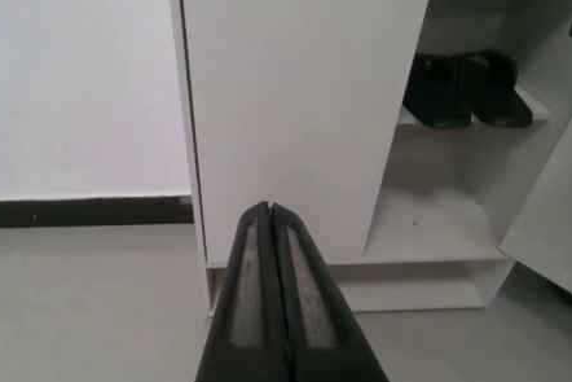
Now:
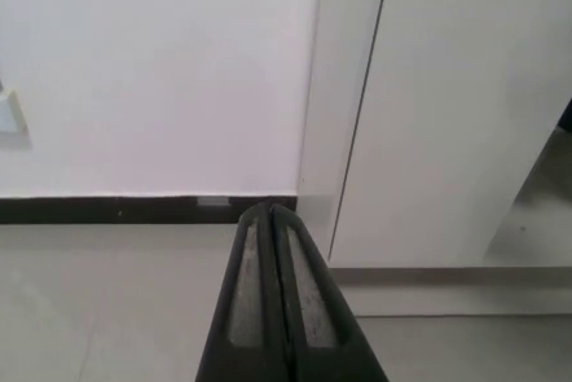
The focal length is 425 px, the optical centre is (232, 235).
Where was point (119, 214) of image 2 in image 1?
[31, 217]
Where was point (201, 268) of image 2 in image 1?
[105, 270]
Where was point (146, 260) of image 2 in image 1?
[53, 263]
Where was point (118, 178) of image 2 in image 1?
[24, 181]
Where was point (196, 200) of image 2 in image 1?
[104, 201]
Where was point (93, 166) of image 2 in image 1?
out of view
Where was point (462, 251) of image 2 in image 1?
[340, 248]
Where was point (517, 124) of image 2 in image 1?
[357, 119]
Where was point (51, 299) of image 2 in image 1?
out of view
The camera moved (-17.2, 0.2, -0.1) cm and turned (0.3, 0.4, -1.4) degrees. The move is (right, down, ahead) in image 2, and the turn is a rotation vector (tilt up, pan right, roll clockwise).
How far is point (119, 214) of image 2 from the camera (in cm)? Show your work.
In image 1: (31, 217)
Lens distortion: small
With the camera's turn undone = (31, 217) rotated by (-0.3, -0.4, 1.4) degrees = (28, 214)
Parallax in x = 28 − 119 = -91 px
Pixels from centre = 28 − 232 = -204 px
Depth = (focal length × move right − pixels from centre × move ahead) ÷ parallax = (425 × (-17.2) − (-204) × (-0.1)) ÷ (-91) = (-7310 − 20.4) ÷ (-91) = -7330.4 ÷ (-91) = 80.6 cm
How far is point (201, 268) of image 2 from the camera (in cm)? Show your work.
In image 1: (105, 270)
Lens distortion: small
With the camera's turn undone = (105, 270) rotated by (-0.3, -0.4, 1.4) degrees = (101, 269)
Parallax in x = 101 − 201 = -100 px
Pixels from centre = 101 − 232 = -131 px
Depth = (focal length × move right − pixels from centre × move ahead) ÷ parallax = (425 × (-17.2) − (-131) × (-0.1)) ÷ (-100) = (-7310 − 13.1) ÷ (-100) = -7323.1 ÷ (-100) = 73.2 cm
